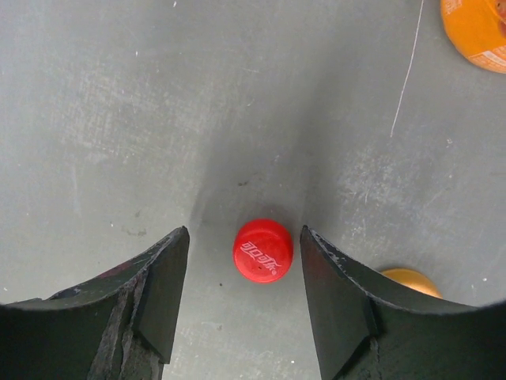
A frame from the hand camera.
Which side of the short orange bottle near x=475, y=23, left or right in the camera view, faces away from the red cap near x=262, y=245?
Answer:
right
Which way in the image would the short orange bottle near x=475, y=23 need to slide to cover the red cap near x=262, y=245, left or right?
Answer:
left
